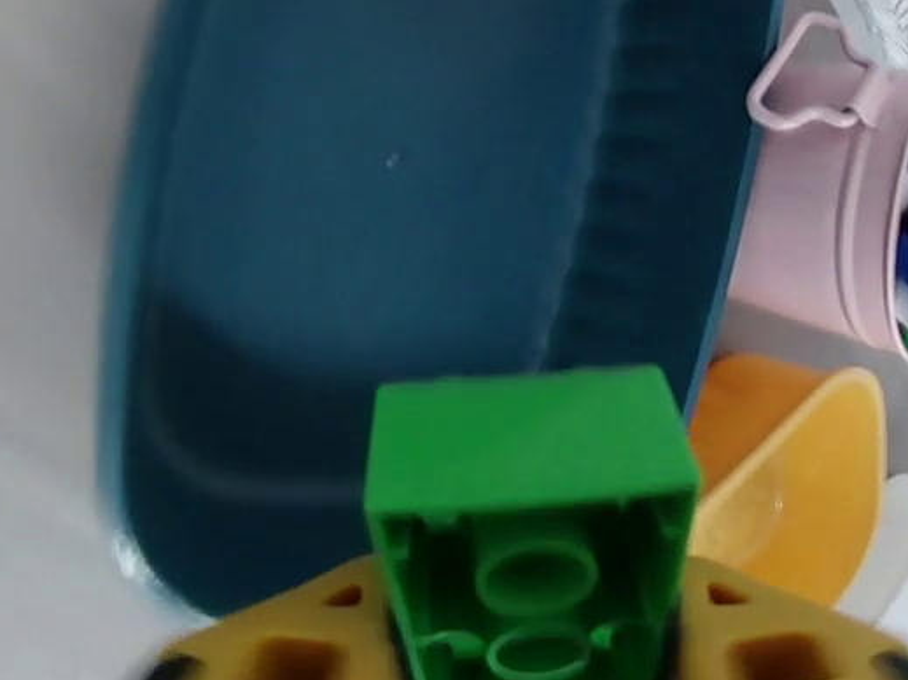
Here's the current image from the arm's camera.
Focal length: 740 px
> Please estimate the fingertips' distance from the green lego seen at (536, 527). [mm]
32 mm
